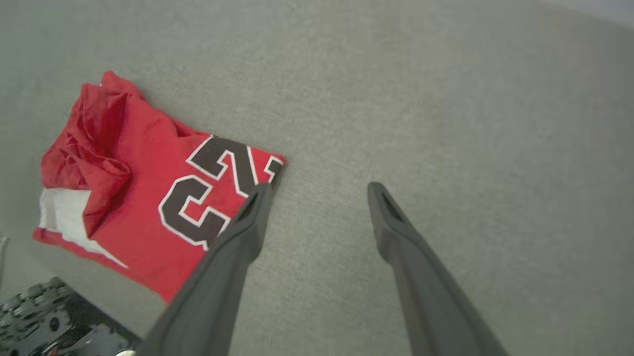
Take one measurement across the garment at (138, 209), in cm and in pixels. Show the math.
Actual span: about 14.8 cm
Edge pixels: (110, 267), (182, 123)
Span in the image = sqrt((182 - 110)^2 + (267 - 123)^2) = 161 px
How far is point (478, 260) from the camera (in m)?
0.190
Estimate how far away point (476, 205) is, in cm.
20.0
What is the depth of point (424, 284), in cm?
6.6
